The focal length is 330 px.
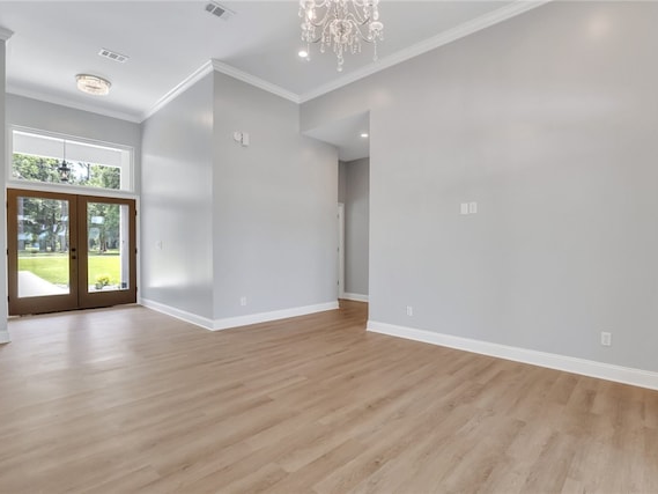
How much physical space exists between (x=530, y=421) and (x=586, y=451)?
36 centimetres

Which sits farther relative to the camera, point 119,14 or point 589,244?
point 119,14

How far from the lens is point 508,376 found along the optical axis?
2.97 m

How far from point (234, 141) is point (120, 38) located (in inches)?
68.3

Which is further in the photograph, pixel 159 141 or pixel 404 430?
pixel 159 141

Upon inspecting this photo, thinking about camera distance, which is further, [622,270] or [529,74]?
[529,74]

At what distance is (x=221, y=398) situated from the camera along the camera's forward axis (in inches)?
103

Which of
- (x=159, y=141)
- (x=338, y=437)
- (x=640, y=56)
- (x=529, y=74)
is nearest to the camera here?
(x=338, y=437)

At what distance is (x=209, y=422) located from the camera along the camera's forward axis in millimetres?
2258

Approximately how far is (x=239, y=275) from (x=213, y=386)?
234 centimetres

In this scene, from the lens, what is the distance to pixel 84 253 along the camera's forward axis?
21.1 ft

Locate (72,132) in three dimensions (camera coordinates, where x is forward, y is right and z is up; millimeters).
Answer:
(6271, -4665, 2088)

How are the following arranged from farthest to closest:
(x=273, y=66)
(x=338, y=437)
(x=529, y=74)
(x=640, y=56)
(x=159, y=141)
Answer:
1. (x=159, y=141)
2. (x=273, y=66)
3. (x=529, y=74)
4. (x=640, y=56)
5. (x=338, y=437)

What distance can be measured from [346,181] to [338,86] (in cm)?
282

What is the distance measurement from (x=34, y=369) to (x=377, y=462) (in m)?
3.39

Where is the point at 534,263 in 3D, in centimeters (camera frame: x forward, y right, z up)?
(326, 209, -16)

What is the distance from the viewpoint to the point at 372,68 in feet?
15.2

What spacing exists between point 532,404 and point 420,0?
3.88 metres

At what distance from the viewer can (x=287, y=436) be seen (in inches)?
81.6

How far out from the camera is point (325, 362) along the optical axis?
3.39m

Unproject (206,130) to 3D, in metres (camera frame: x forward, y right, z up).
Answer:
(4.91, -1.77, 1.70)

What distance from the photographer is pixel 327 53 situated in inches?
174

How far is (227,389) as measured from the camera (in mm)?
2792
